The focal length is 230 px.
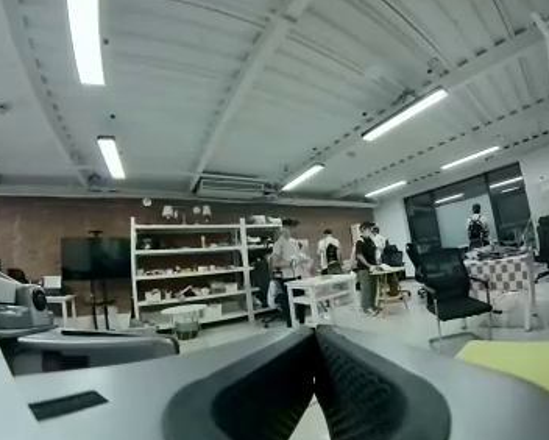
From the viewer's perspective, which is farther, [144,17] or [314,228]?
[314,228]

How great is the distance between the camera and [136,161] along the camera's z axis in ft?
12.11

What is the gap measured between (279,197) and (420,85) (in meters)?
3.78

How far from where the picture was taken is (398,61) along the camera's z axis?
6.174ft

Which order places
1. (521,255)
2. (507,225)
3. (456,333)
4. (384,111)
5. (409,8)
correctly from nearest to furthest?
(409,8) → (521,255) → (456,333) → (384,111) → (507,225)

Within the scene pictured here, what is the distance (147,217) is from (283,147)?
2.86 m

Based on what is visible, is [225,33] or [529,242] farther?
[529,242]

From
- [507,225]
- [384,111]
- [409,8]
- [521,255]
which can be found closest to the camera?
[409,8]

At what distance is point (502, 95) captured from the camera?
2089 millimetres

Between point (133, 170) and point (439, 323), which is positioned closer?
point (439, 323)

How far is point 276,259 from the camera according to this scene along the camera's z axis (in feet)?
10.60

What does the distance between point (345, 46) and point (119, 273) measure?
182.81 inches

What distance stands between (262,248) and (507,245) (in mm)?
4095

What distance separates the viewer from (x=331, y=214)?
599.9cm

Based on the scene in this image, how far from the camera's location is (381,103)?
8.572ft

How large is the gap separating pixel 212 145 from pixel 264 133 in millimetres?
748

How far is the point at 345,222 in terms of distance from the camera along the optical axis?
19.828ft

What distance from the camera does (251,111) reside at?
277.3 centimetres

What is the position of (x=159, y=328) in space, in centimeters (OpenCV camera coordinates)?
(-192.4, 176.8, 364.6)

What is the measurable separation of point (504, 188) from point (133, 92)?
21.461ft

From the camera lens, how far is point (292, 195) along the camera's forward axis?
5657mm

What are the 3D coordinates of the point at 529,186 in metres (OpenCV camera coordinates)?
(5.049, -0.645, 3.059)

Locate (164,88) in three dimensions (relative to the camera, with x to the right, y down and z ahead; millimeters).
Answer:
(-1179, -1337, 2208)
